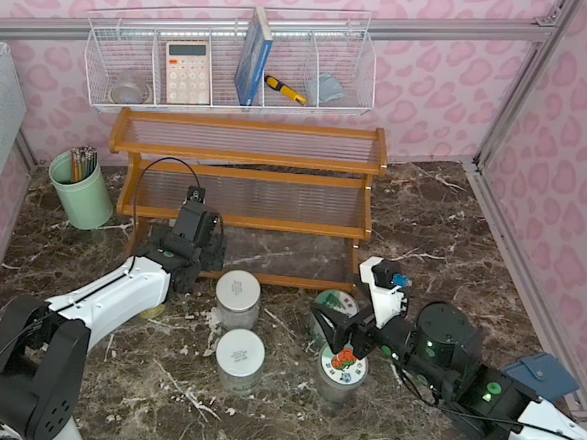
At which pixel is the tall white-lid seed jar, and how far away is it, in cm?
(238, 291), 88.1 cm
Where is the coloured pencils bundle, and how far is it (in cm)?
(83, 158), 100.9 cm
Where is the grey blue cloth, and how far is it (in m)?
(329, 89), 1.025 m
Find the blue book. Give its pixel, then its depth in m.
(255, 57), 0.888 m
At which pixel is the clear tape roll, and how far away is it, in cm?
(126, 92), 98.0 cm
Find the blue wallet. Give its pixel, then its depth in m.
(540, 372), 0.857 m
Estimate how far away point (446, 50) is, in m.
1.04
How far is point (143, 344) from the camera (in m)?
0.92
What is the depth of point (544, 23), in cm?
95.7
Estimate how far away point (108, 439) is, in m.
0.81
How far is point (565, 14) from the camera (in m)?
0.93
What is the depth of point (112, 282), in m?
0.57
